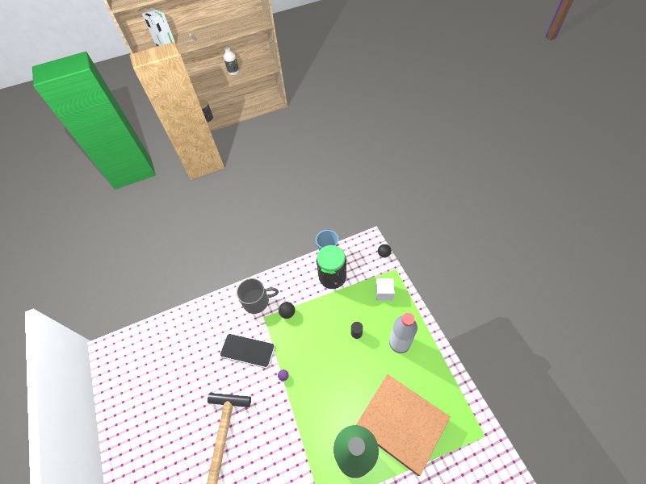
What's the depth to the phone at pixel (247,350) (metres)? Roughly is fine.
1.12
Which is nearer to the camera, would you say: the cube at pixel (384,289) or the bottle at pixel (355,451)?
bottle
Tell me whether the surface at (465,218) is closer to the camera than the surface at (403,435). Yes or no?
no
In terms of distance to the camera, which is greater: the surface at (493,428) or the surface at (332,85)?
surface at (332,85)
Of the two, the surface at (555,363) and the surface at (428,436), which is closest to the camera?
surface at (428,436)
